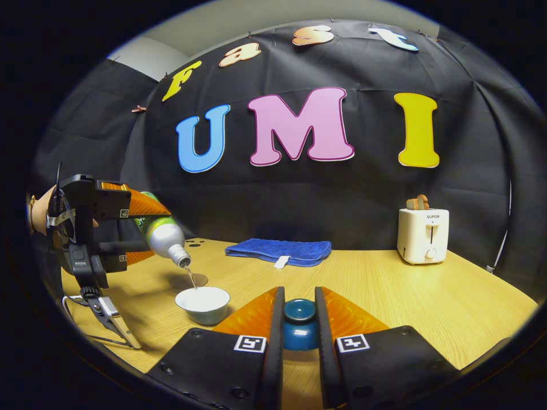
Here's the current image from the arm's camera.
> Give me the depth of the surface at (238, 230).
Around 78.7 cm.
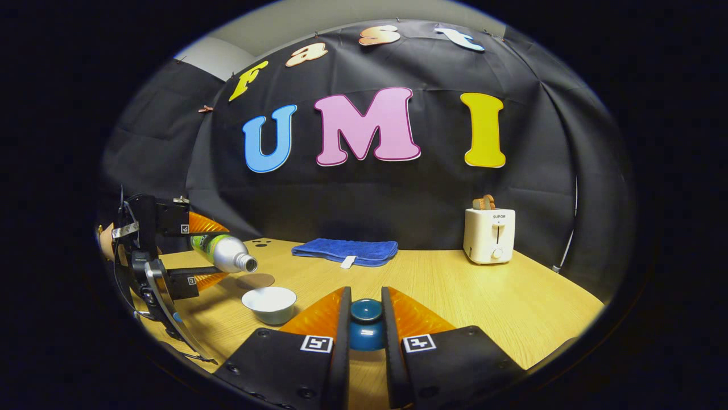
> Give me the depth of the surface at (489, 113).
Around 41.7 cm.
